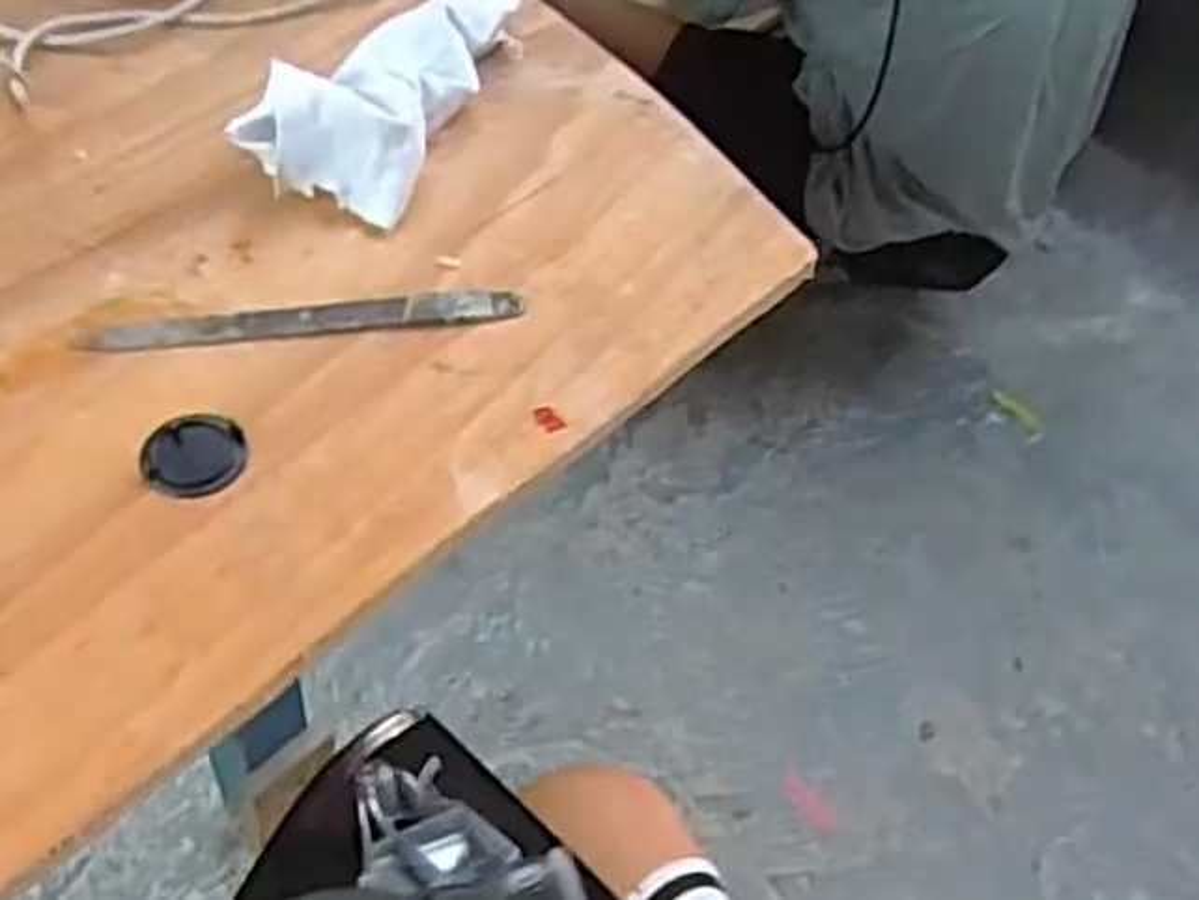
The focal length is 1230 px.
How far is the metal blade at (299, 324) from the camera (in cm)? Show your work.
Edges: (79, 338), (525, 302)
Actual size ~ 15.4 cm
Size in the image = sqrt((525 - 79)**2 + (338 - 302)**2) = 447 px
Distance = focal length * actual size / size in the image = 1230 * 15.4 / 447 = 42.4 cm
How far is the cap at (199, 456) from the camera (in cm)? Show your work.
Edges: (139, 455), (248, 455)
Actual size ~ 3.4 cm
Size in the image = 248 - 139 = 109 px
Distance = focal length * actual size / size in the image = 1230 * 3.4 / 109 = 38.4 cm
